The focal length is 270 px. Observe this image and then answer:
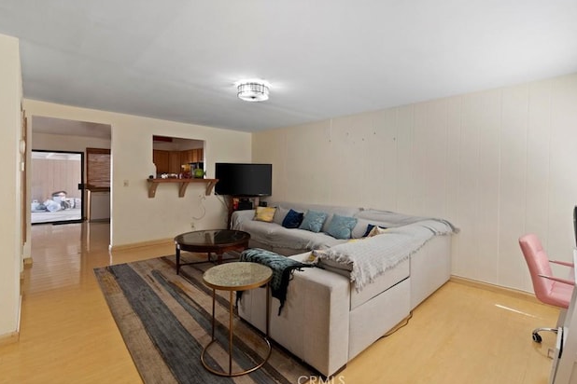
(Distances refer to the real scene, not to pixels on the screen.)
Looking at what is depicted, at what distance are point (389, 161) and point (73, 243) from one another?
229 inches

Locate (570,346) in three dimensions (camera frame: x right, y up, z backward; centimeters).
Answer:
(152, -83, -146)

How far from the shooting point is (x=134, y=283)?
3.16m

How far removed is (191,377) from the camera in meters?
1.69

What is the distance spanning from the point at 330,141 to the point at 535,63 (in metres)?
2.79

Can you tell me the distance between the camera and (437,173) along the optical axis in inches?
136

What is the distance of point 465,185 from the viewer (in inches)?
128

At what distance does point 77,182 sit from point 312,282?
28.9 ft

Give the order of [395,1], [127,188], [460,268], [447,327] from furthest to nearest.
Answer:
[127,188] → [460,268] → [447,327] → [395,1]

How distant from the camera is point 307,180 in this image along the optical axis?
5.16 metres

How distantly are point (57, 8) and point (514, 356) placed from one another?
394 centimetres

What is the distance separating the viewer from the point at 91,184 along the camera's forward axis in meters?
7.49

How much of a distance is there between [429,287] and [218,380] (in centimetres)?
225

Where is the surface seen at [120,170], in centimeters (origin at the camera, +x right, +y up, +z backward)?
(-286, 38, -459)

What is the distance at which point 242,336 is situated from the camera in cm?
213

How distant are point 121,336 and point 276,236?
2366mm

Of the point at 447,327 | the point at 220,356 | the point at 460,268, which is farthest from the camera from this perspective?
the point at 460,268

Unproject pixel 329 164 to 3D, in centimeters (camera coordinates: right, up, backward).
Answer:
(72, 49, -478)

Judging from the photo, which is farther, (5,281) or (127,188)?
(127,188)

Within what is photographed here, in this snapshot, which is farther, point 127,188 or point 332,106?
point 127,188

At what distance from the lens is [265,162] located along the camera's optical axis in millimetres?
6062

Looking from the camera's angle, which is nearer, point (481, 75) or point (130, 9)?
point (130, 9)

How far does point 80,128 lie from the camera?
5882 mm
